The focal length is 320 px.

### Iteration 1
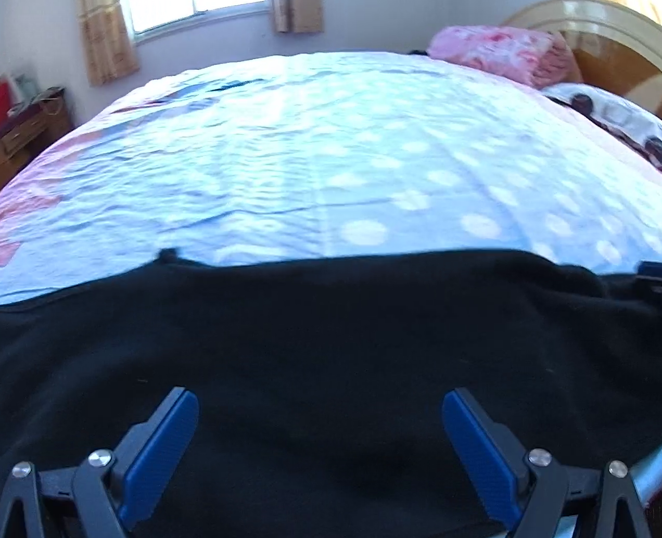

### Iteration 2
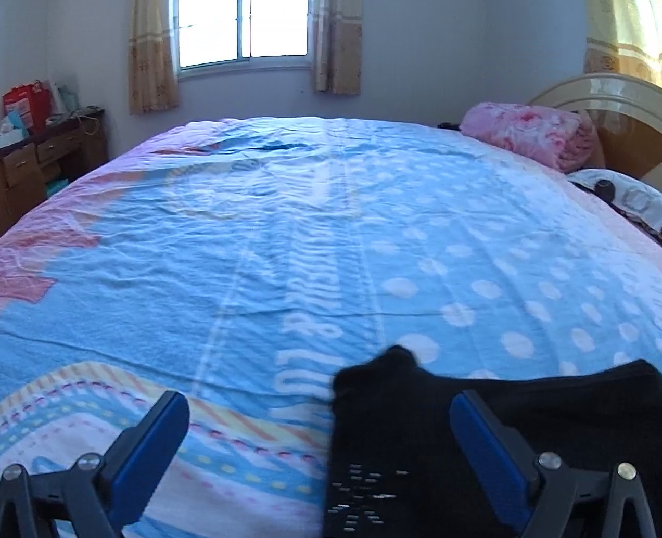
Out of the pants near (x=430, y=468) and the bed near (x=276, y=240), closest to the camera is the pants.
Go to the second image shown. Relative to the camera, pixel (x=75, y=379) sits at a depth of 16 cm.
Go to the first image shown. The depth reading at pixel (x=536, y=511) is 4 cm.
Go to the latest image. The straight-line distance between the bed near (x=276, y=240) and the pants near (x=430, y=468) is 28 cm.
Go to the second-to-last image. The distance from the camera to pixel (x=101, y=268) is 19 cm.
